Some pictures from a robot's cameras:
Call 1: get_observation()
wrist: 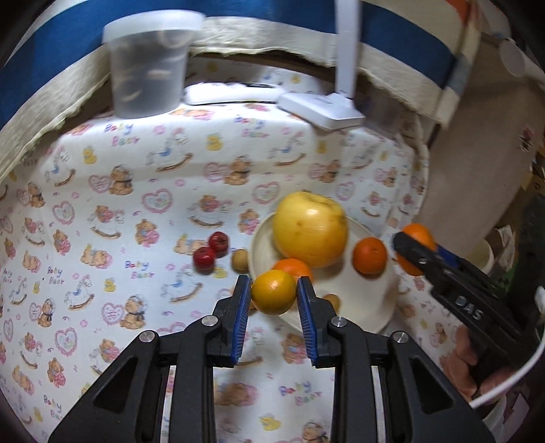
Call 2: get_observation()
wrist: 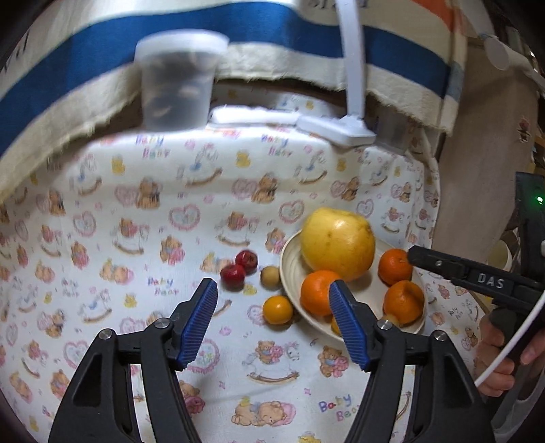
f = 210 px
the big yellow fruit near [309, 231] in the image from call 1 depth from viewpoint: 206 mm
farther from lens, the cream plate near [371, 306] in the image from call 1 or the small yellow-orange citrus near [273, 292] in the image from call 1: the cream plate
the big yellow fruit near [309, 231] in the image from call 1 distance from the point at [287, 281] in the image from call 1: 93 mm
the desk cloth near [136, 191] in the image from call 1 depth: 189 mm
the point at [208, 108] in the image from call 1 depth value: 188 mm
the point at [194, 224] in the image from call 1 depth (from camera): 243 mm
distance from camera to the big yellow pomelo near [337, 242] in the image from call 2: 203 mm
